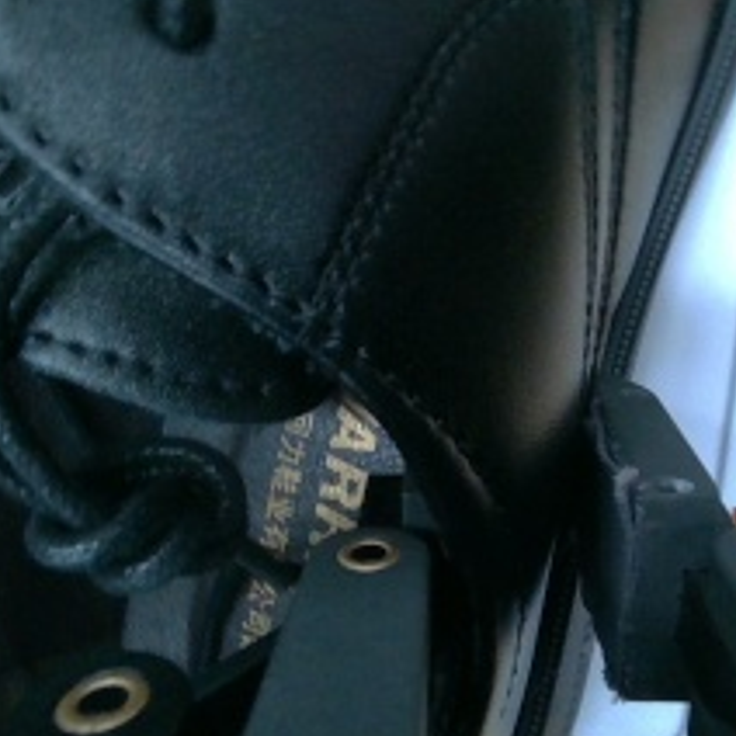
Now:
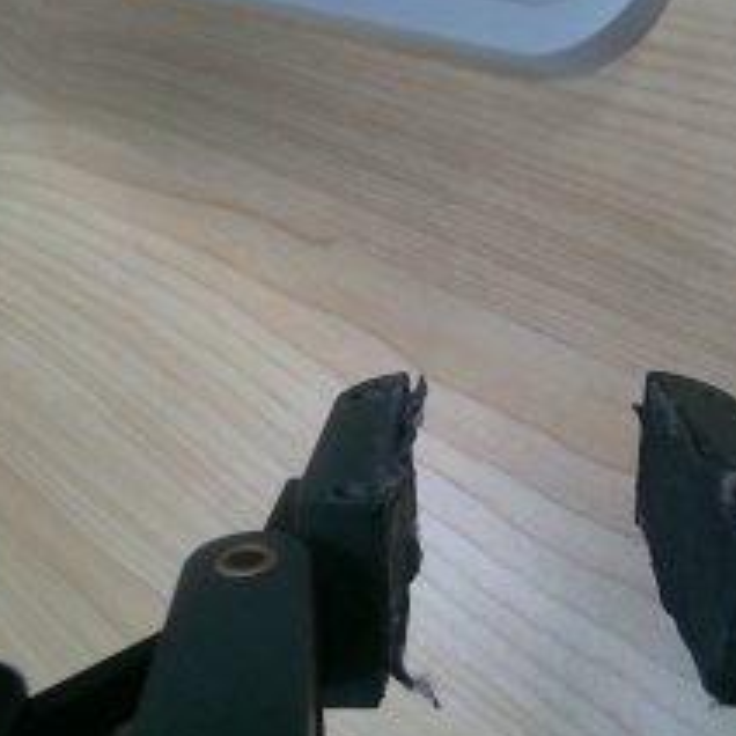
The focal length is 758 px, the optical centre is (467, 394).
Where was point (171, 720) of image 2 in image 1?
on the gripper
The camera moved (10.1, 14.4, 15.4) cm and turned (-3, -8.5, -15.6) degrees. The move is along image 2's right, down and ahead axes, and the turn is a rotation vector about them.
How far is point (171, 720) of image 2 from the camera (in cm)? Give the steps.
Match in image 1: it moves with the camera, so can't triangulate
Depth: about 5.3 cm
